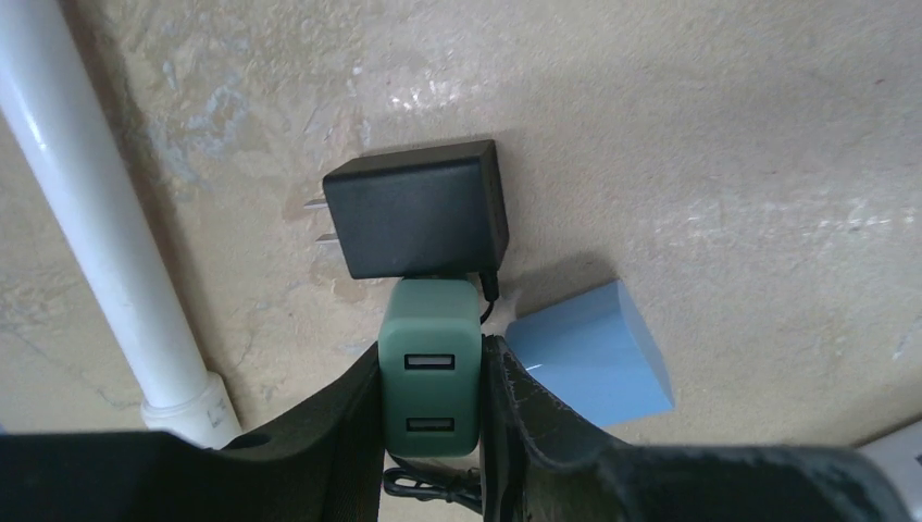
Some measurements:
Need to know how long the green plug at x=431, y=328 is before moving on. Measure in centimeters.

4.7

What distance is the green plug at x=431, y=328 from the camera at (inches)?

4.5

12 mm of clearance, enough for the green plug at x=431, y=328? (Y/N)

N.

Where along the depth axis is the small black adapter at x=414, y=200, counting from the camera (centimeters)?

12.9

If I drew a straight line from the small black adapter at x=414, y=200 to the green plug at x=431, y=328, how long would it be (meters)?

0.037

